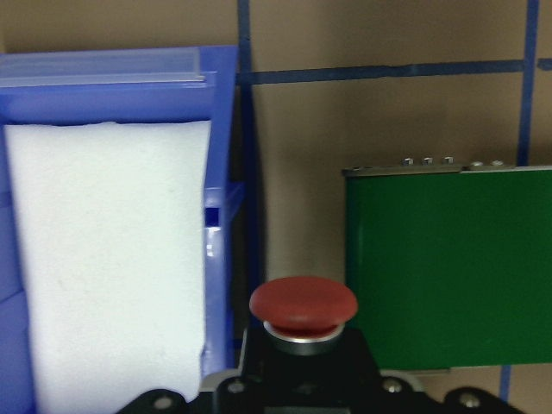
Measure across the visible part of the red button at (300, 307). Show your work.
Actual size ≈ 4.0 cm
Edge pixels: (250, 307), (357, 307)
Size in the image = 357 - 250 = 107 px
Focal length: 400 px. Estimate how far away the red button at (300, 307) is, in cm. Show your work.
Distance from the camera = focal length · actual size / size in the image = 400 · 4.0 / 107 = 15.0 cm
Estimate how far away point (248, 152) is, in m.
0.35
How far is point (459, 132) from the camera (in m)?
0.35
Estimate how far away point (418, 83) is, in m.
0.34
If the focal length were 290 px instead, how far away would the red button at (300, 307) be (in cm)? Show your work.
Distance from the camera = focal length · actual size / size in the image = 290 · 4.0 / 107 = 10.8 cm
